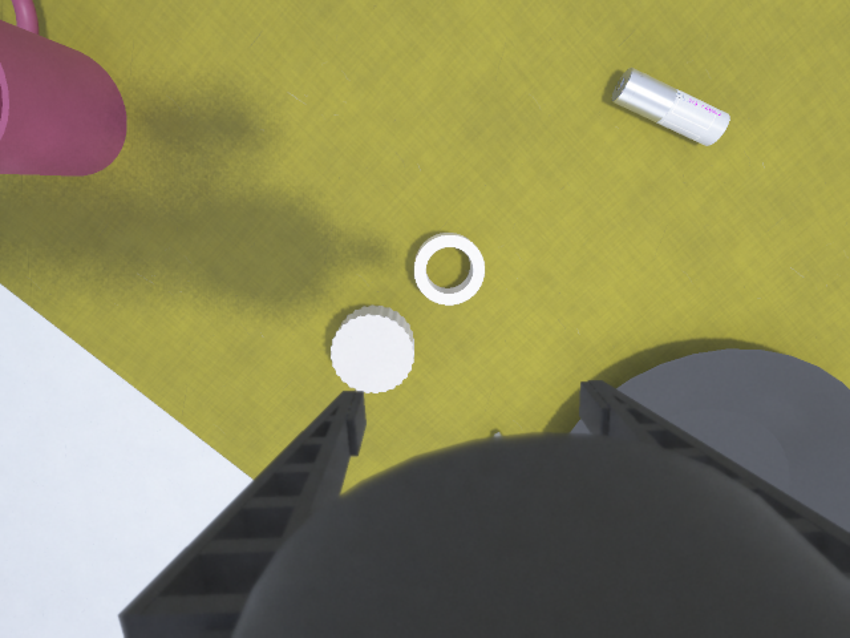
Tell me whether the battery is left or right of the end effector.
Right for the battery.
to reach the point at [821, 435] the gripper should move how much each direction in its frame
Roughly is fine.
289 millimetres to the right, 122 millimetres down and 198 millimetres forward, gripper frame.
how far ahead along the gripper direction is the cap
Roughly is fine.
Close to 178 millimetres.
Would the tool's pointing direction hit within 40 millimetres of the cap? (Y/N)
N
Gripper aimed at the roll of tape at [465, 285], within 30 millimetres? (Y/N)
Y
